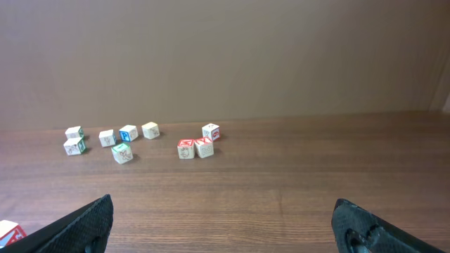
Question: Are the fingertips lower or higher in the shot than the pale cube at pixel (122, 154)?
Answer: lower

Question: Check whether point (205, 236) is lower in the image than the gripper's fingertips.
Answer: yes

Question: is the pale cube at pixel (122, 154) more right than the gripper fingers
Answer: no

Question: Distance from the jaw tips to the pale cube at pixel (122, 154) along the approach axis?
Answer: approx. 327 mm

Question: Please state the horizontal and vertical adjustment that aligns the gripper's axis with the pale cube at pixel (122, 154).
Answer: 208 mm to the left, then 175 mm down

